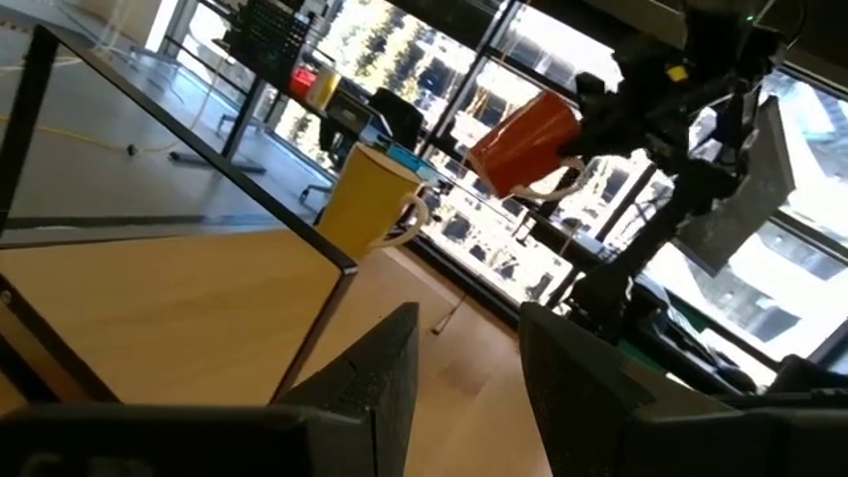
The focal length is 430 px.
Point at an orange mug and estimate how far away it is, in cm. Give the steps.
Position in the image: (513, 158)
Opposite edges: (492, 189), (580, 125)
Apparent size = sqrt((580 - 492)^2 + (189 - 125)^2) = 109 px
True size: about 12.5 cm
Depth = focal length * true size / apparent size = 430 * 12.5 / 109 = 49.3 cm
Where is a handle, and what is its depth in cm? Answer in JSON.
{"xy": [422, 211], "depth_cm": 50.0}
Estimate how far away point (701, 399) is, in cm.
6.1
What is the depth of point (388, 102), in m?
3.27
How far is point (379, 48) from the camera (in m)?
3.42
